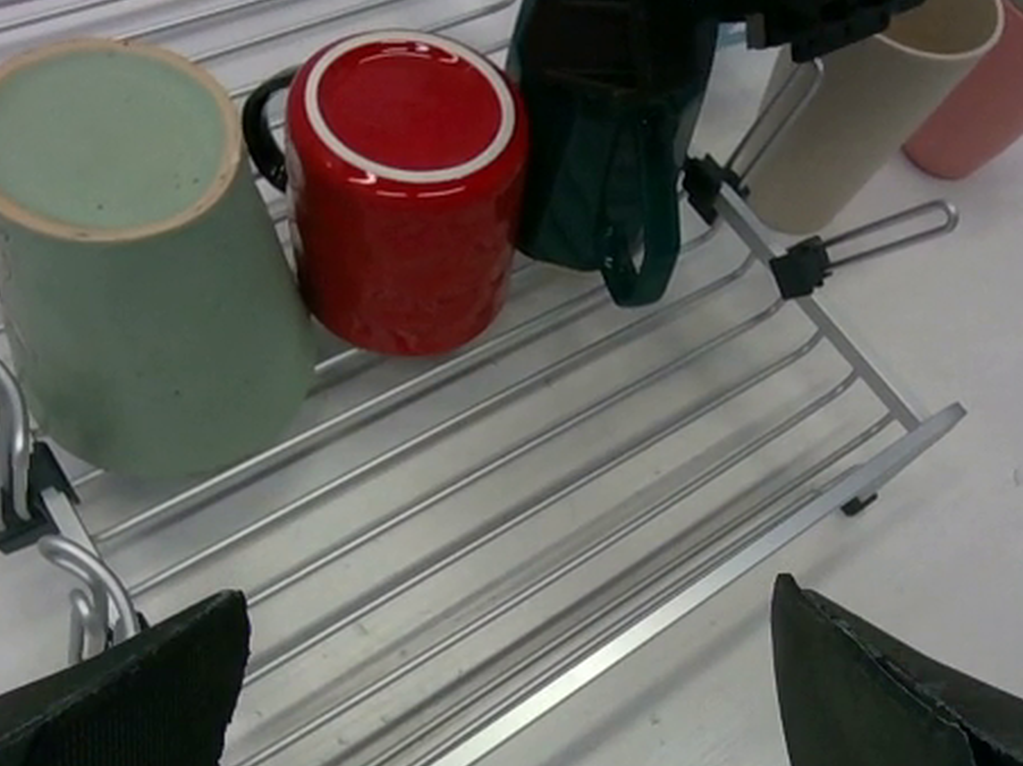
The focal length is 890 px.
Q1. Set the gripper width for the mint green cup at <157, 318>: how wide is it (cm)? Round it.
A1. 8 centimetres

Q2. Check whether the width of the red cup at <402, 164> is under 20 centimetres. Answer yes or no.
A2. yes

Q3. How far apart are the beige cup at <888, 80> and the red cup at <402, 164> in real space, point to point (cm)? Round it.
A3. 22 centimetres

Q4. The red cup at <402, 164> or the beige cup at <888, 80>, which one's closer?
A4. the red cup

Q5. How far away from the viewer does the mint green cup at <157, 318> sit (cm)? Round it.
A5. 25 centimetres

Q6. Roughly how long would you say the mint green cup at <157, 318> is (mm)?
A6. 136 millimetres

